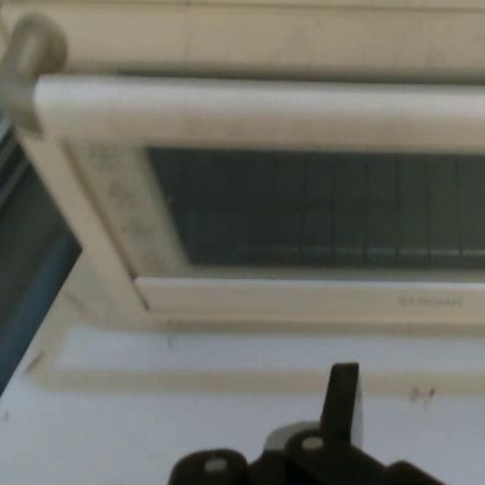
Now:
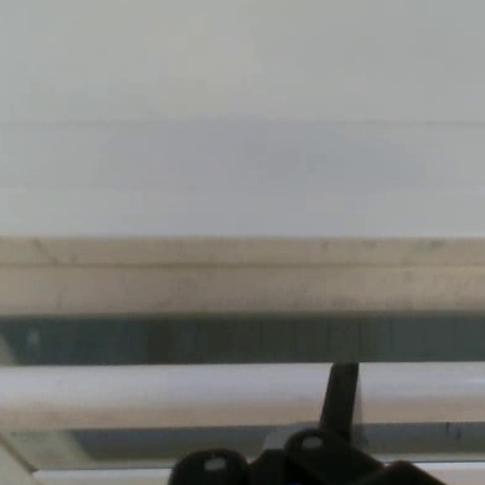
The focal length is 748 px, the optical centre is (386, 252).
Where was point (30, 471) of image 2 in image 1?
[132, 278]
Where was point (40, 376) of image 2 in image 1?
[178, 92]
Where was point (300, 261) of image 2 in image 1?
[401, 5]
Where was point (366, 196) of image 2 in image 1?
out of view
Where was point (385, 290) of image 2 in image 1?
[474, 44]
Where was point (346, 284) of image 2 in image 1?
[439, 36]
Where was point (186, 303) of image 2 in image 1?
[296, 55]
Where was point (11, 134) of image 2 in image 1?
out of view
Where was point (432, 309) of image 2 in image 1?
out of view
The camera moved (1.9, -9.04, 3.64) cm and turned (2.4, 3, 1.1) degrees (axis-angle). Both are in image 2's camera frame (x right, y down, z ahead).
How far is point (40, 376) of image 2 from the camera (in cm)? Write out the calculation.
Match in image 1: (178, 92)
Lens distortion: small
With the camera's turn undone = (178, 92) rotated by (-2.4, -3, -1.1) degrees = (134, 127)
Disparity in y = 127 - 376 = -249 px
Pixels from centre = 127 - 252 = -125 px
Depth = (focal length * move down - pixels from centre * move ahead) / disparity = (748 * (-9.04) - (-125) * 3.64) / (-249) = (-6761.92 - (-455)) / (-249) = -6306.92 / (-249) = 25.3 cm
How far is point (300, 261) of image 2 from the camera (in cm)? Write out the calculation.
Match in image 1: (401, 5)
Lens distortion: small
With the camera's turn undone = (401, 5) rotated by (-2.4, -3, -1.1) degrees = (357, 39)
Disparity in y = 39 - 261 = -222 px
Pixels from centre = 39 - 252 = -213 px
Depth = (focal length * move down - pixels from centre * move ahead) / disparity = (748 * (-9.04) - (-213) * 3.64) / (-222) = (-6761.92 - (-775.32)) / (-222) = -5986.6 / (-222) = 27.0 cm
